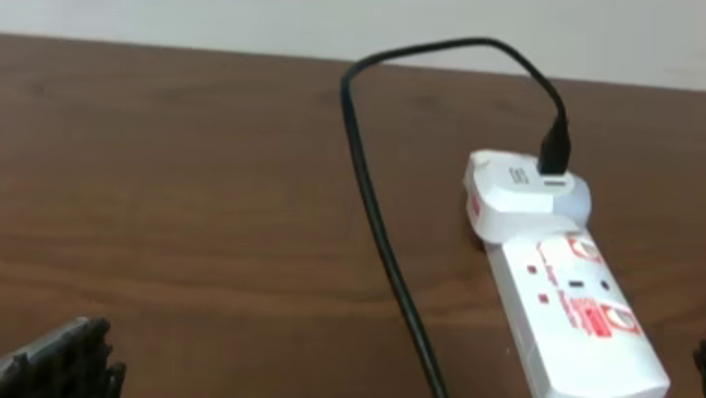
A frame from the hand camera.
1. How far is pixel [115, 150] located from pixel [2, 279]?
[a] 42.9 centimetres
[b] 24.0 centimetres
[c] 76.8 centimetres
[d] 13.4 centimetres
d
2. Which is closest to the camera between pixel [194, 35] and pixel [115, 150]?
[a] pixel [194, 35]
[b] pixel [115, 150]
b
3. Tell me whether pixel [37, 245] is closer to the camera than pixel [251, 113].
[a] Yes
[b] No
a
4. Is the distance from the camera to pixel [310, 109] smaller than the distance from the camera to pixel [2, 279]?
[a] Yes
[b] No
b
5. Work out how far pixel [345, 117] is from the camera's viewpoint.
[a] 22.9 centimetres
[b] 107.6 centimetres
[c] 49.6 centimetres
c
